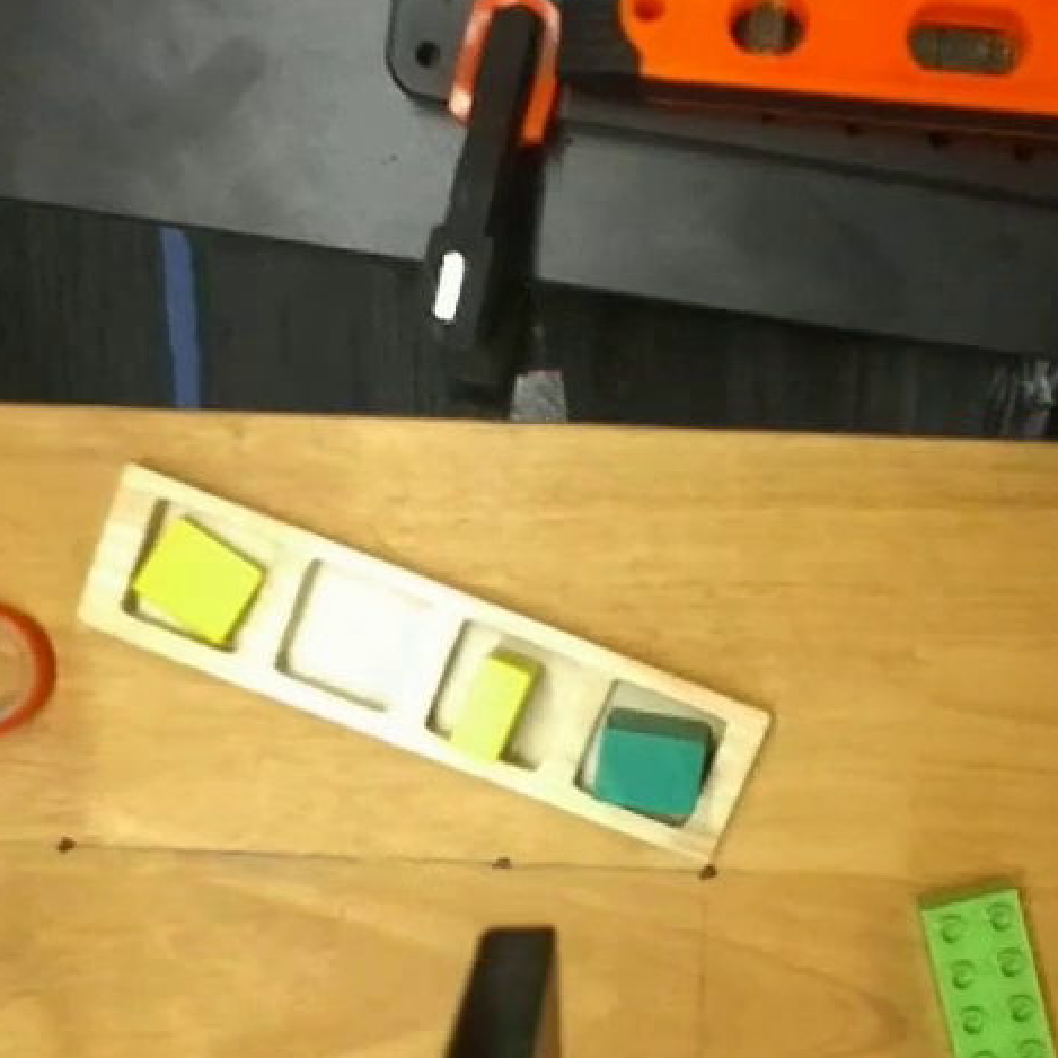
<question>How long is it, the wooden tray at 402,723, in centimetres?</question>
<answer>21.6</answer>
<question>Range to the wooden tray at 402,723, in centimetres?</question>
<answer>52.9</answer>
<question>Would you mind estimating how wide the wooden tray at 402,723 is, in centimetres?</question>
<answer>5.5</answer>
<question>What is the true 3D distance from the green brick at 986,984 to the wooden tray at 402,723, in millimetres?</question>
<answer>206</answer>
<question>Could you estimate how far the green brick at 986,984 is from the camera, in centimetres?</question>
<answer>53.5</answer>
